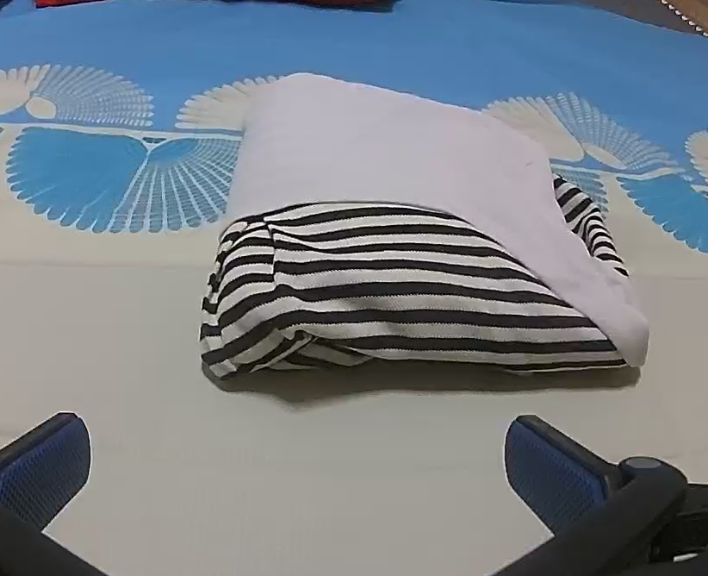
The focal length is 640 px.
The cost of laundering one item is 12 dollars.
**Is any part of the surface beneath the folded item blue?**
Yes, part of the surface is blue.

**How far is the spot at (144, 108) away from the spot at (266, 198) in centimeters? Leave out the unit.**
29.3

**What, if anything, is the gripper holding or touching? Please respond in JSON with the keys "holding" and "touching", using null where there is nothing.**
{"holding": null, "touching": null}

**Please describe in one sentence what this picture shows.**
A folded fabric item with black-and-white stripes and a plain pale section lies on a surface patterned in blue and cream, with two gripper fingers visible at the lower edges.

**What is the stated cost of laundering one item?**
The stated cost of laundering one item is 12 dollars.

**Distance of the spot at (654, 93) relative to the spot at (488, 562) in centimeters? Leave out the unit.**
79.1

**If you stretched a string from the spot at (474, 488) straight to the folded black-and-white striped garment at (406, 284), how long would it be in centimeters? Leave out the unit.**
12.2

**Next, the distance between the spot at (483, 465) and the spot at (439, 131). [centimeters] Leave out the unit.**
26.3

